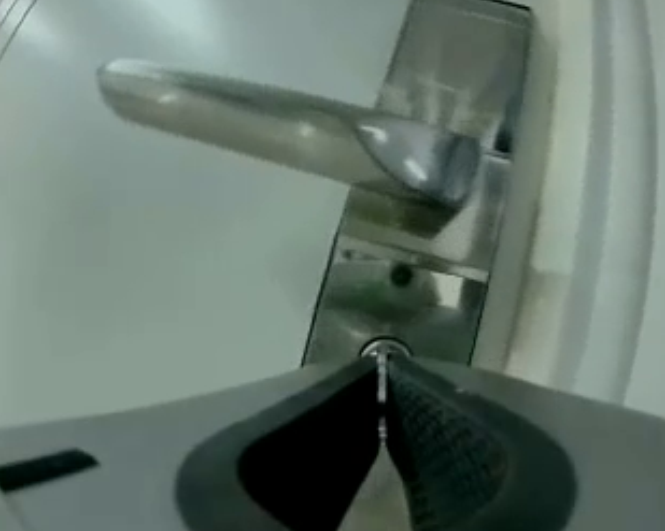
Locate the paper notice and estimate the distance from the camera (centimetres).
I can't see the paper notice here.

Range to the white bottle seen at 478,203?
This image doesn't seem to have a white bottle in it.

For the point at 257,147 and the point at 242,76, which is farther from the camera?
the point at 242,76

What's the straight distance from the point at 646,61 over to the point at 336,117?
13.8 cm

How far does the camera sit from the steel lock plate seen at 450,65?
12.8 cm

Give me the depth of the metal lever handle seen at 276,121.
8.2 cm

